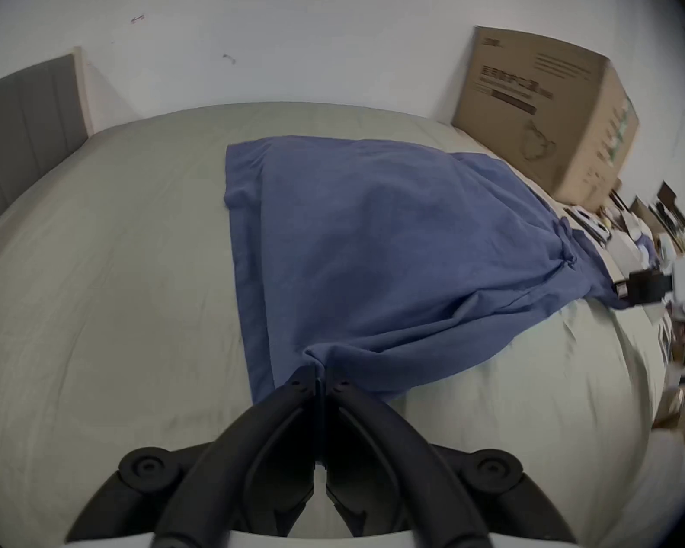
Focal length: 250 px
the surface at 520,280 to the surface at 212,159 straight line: 0.428 m
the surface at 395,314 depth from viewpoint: 0.152 m
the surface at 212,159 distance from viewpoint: 0.321 m
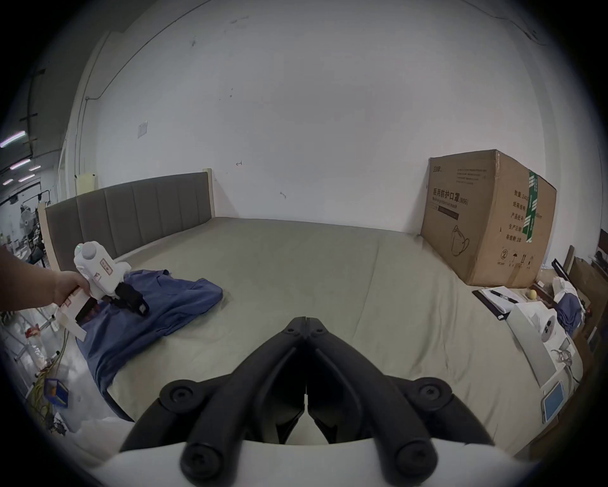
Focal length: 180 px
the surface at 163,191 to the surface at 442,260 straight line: 1.491 m
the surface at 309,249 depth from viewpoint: 0.735 m
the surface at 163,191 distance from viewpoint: 0.799 m
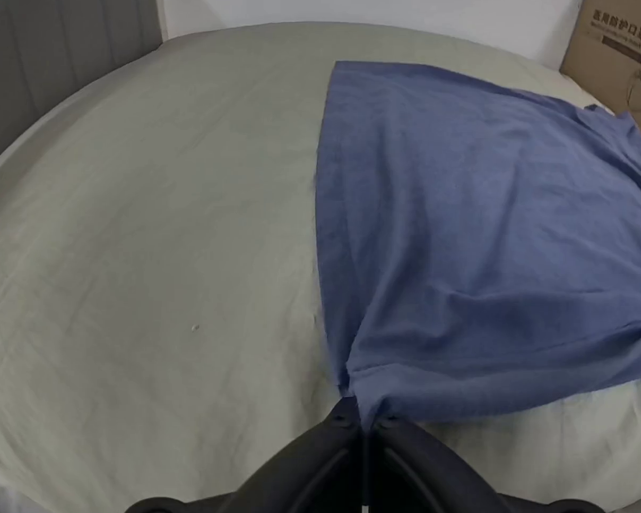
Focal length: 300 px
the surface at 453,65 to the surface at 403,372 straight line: 0.601 m
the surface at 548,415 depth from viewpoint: 0.106 m
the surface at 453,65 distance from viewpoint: 0.479 m
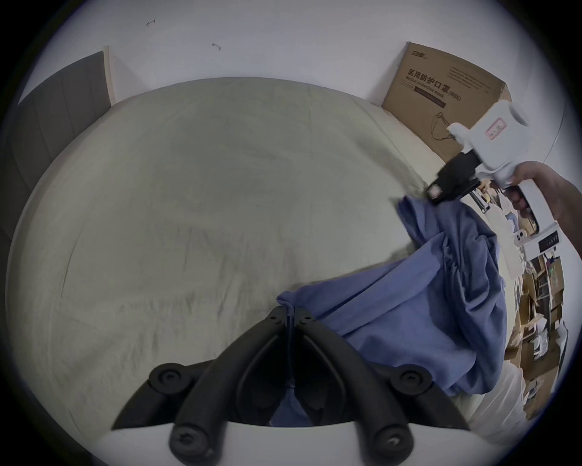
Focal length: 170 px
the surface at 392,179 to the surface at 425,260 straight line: 0.137 m
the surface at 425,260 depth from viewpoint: 0.157 m
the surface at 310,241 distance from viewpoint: 0.142 m
